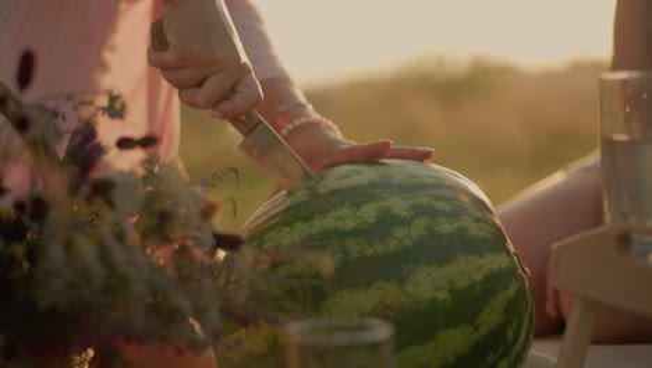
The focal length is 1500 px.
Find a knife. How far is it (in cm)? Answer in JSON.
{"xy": [257, 137], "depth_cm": 129.7}
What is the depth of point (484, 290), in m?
1.210
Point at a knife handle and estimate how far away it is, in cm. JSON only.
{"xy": [237, 121], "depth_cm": 130.0}
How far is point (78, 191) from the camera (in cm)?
99.2
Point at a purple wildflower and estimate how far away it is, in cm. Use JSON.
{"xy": [25, 69], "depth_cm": 98.2}
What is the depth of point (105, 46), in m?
1.564
